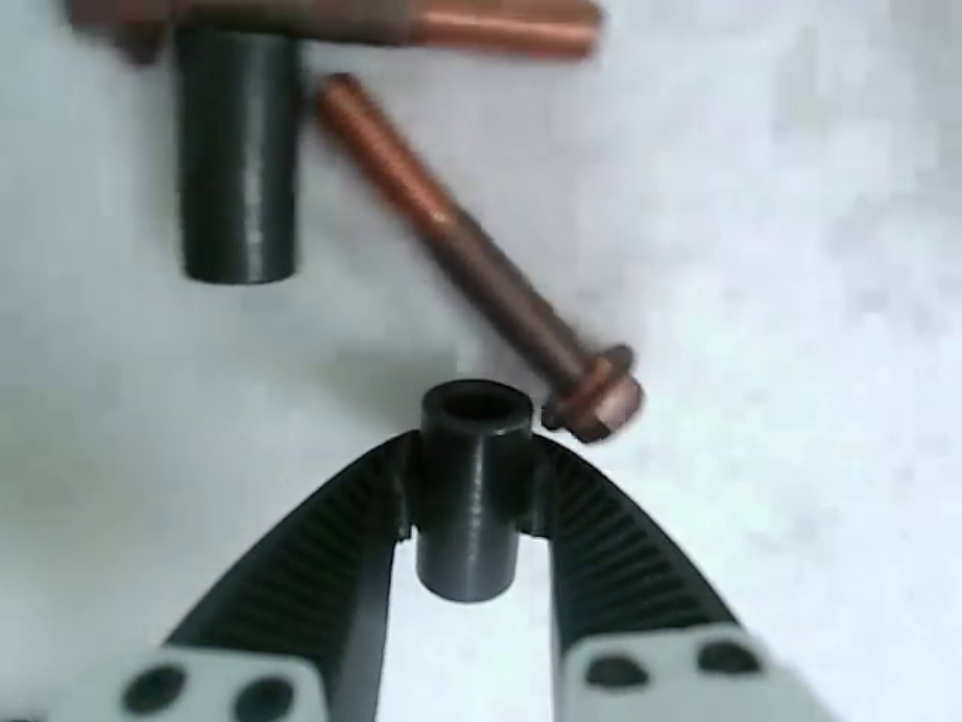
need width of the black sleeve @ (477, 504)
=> 2.3 cm
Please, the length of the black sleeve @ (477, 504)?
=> 4.0 cm
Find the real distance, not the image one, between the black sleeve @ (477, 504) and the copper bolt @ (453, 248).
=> 4.4 cm
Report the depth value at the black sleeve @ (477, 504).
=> 11.6 cm
